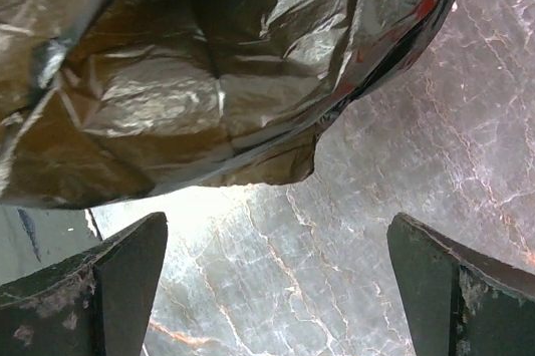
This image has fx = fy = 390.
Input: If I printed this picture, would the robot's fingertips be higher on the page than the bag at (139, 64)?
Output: no
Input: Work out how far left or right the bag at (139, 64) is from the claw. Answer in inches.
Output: 1.1 inches to the left
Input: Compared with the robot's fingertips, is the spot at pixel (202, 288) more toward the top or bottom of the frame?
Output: bottom
